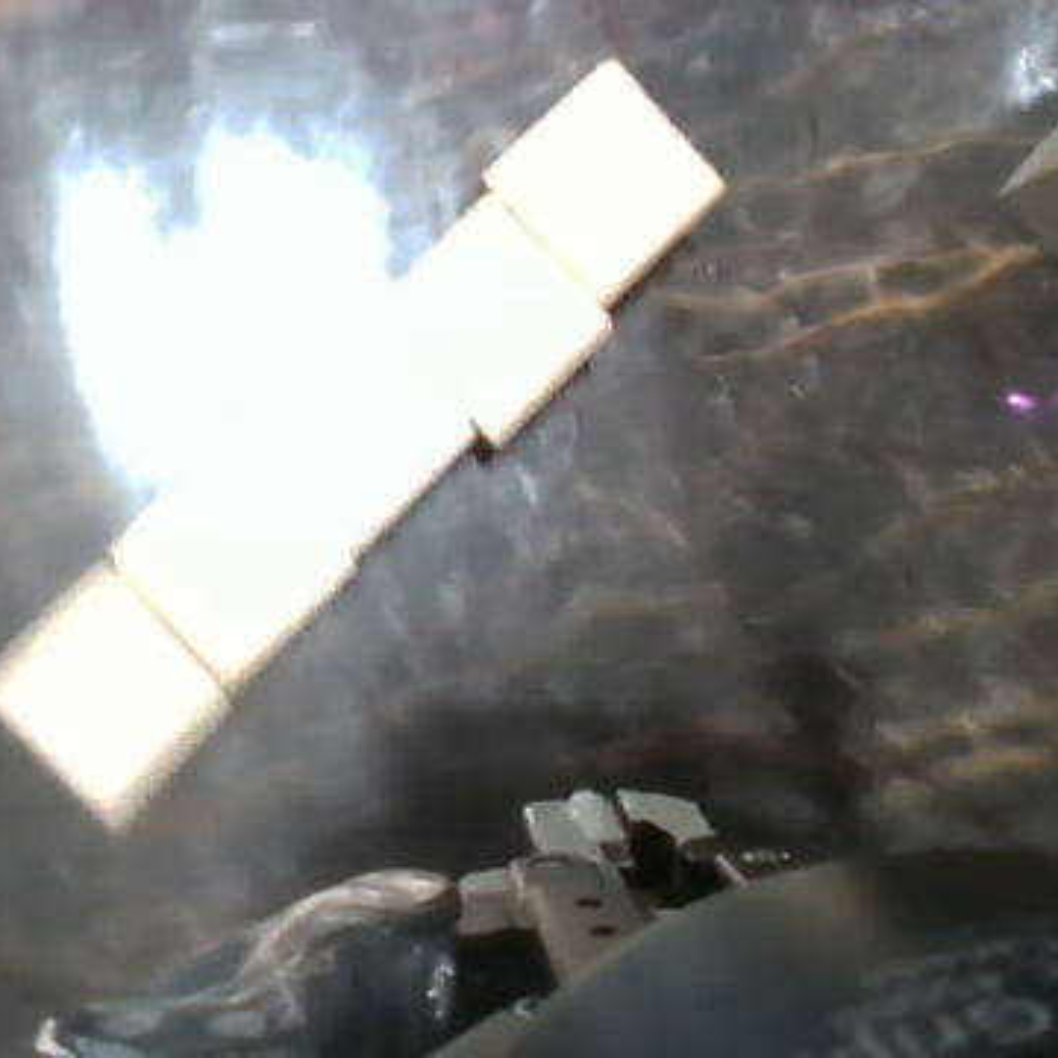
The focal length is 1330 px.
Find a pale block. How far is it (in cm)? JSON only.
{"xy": [606, 180], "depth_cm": 37.0}
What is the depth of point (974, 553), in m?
0.430
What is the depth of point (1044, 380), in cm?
42.9
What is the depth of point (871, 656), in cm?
42.9
